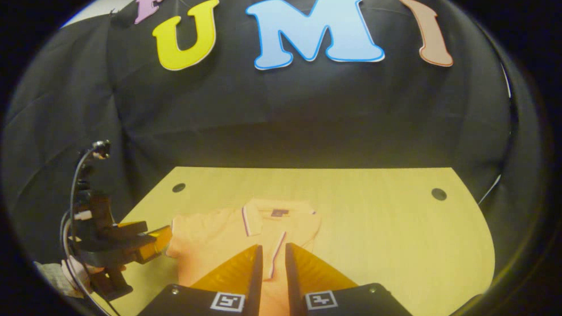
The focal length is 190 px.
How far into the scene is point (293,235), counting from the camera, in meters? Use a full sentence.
From the lens, point (293,235) is about 0.347 meters away.
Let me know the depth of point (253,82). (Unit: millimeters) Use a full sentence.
The camera sees point (253,82) at a depth of 506 millimeters.
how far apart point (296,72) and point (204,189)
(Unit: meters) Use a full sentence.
The direct distance between point (296,72) and point (204,189) works out to 0.508 meters.
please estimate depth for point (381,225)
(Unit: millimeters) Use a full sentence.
Looking through the camera, point (381,225) is about 340 millimeters away.
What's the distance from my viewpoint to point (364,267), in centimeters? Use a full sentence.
Point (364,267) sits 25.3 centimeters from the camera.
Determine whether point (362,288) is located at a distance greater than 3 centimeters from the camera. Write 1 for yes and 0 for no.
1
